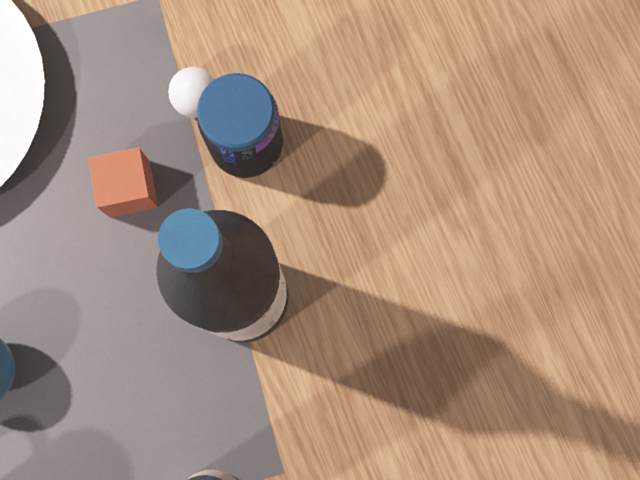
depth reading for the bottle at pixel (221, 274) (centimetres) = 46
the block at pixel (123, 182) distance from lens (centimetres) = 68
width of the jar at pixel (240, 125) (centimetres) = 6
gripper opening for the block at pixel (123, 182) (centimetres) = 5
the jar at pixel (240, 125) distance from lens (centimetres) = 64
